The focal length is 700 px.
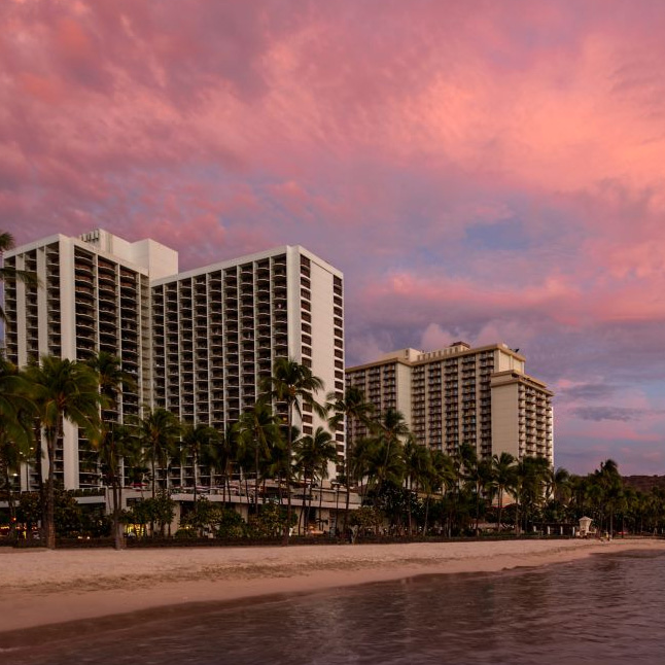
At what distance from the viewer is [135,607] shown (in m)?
24.9

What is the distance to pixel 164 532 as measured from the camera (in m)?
79.7

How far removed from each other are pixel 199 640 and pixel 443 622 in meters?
8.31

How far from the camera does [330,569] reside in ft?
143

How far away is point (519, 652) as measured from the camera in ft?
58.1

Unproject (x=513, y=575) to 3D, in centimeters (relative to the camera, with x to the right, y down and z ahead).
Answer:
(1152, 1553, 4376)

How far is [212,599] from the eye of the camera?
1120 inches

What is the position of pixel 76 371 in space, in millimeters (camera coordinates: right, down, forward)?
(-18327, 2813, 50903)

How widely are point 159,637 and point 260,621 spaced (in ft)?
14.2

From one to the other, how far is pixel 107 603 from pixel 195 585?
7.38 meters

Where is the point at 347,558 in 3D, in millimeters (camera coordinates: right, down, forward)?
(1066, 15990, 48984)

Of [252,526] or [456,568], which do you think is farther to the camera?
[252,526]

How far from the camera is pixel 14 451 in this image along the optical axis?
66.5 m

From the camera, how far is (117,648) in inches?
702

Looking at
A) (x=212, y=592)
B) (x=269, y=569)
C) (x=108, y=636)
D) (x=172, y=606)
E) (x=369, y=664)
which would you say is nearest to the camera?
(x=369, y=664)

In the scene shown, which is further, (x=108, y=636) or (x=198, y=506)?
(x=198, y=506)

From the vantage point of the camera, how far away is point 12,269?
136 ft

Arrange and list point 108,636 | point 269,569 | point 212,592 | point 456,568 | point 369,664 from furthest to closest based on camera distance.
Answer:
point 456,568
point 269,569
point 212,592
point 108,636
point 369,664

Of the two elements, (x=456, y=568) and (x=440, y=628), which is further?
(x=456, y=568)

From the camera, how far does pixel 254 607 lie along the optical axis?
26.3m

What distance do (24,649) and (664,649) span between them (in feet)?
54.5

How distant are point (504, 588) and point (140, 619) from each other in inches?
780

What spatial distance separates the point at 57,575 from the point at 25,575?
4.49 ft
